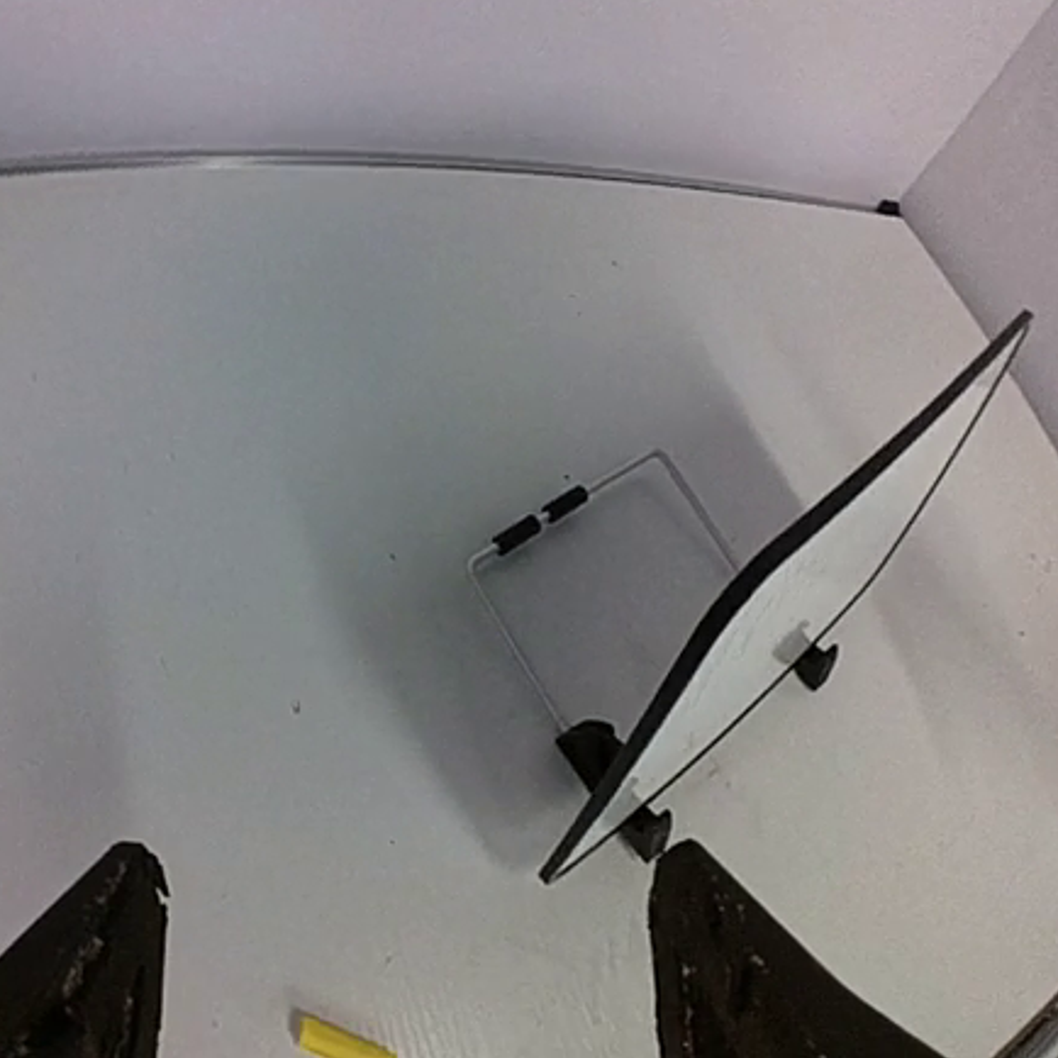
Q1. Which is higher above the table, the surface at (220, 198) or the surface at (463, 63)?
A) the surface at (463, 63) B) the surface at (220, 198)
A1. A)

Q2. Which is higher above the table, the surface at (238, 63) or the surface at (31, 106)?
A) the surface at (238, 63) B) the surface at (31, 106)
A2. A)

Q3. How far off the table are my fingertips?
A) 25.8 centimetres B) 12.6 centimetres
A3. A)

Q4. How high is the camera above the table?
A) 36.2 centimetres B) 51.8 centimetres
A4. A)

